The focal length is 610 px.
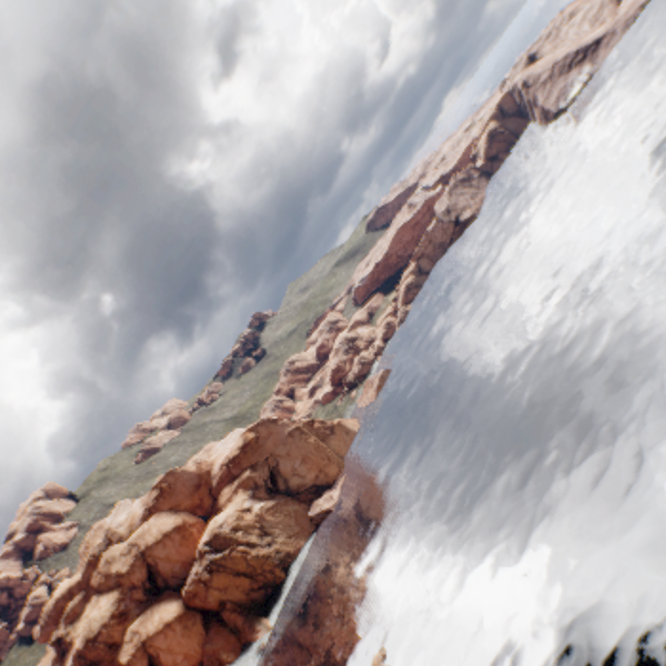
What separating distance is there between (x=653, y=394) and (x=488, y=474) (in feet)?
67.1

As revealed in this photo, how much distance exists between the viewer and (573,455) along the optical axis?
51.6 meters

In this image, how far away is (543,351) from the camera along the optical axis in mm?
70576

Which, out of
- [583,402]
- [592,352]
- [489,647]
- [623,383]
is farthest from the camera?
[592,352]

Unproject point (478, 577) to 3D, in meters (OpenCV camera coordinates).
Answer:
(13.16, 22.24, 52.04)

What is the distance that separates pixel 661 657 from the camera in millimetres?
31508

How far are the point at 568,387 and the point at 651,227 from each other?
20.7 metres

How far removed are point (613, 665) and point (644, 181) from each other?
6040 cm

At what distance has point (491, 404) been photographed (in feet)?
242

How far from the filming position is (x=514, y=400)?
68.8m

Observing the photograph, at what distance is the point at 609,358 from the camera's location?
186 feet

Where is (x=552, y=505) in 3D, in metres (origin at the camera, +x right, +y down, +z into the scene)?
(18.59, 14.79, 49.48)

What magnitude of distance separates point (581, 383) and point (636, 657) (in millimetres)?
29598

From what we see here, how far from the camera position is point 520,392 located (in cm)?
6878

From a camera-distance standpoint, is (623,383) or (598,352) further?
(598,352)

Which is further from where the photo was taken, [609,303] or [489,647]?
[609,303]

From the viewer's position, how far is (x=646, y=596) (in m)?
35.2

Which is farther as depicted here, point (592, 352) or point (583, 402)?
point (592, 352)

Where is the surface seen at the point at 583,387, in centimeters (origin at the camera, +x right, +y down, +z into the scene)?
(2398, 560, 5756)

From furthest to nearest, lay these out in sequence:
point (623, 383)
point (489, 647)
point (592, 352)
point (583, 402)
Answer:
1. point (592, 352)
2. point (583, 402)
3. point (623, 383)
4. point (489, 647)

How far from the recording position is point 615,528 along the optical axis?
1626 inches

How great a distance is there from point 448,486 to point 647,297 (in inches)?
1151

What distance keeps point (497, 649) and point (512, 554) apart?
8.62 m
